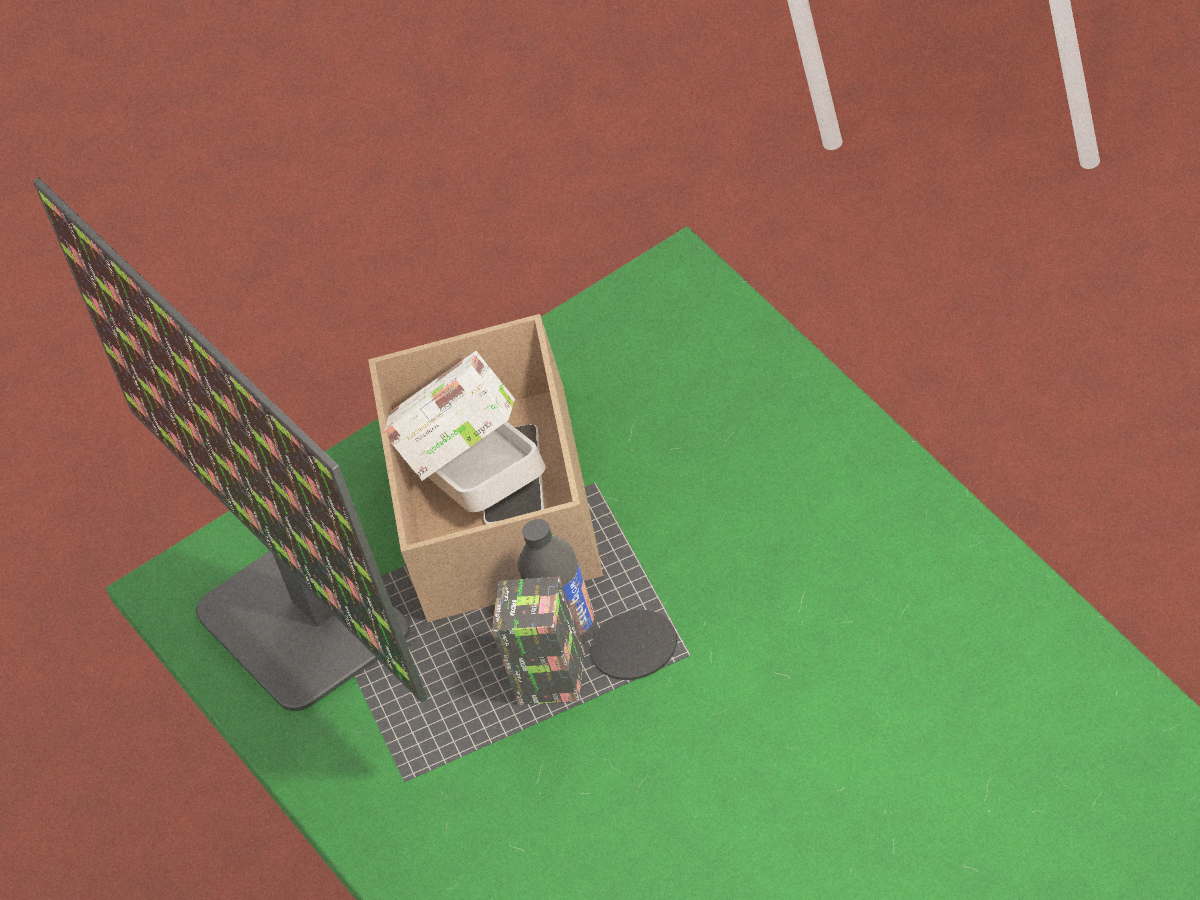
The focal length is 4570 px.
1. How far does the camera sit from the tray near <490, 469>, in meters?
5.10 m
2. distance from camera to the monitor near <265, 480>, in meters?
4.78 m
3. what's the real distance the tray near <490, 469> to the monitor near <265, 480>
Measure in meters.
0.39 m
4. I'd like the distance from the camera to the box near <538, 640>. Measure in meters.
4.83 m
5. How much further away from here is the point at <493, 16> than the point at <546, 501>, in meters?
1.78 m
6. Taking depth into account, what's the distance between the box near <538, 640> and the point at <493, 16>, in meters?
2.22 m
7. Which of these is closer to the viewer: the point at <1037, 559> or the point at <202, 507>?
the point at <1037, 559>
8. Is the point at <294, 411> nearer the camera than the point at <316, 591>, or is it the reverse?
the point at <316, 591>
